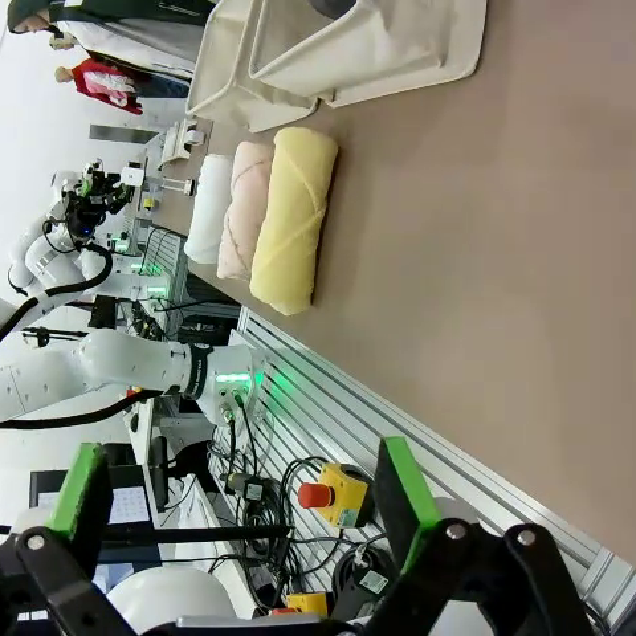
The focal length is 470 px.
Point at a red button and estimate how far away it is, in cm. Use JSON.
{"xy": [313, 496], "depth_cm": 64.8}
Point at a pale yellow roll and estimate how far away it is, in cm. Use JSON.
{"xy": [305, 153], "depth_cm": 53.9}
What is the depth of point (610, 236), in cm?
23.8
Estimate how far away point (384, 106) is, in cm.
47.9
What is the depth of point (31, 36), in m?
3.60
